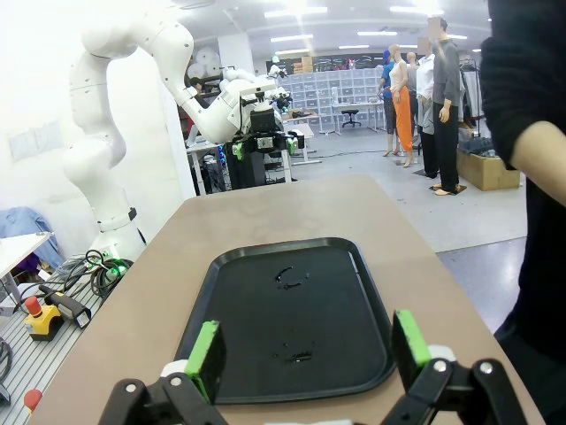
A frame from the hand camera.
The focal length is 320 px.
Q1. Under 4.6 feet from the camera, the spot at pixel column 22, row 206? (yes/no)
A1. No

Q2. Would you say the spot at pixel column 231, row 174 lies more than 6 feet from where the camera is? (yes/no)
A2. Yes

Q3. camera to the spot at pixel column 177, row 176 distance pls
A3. Approximately 6.3 feet

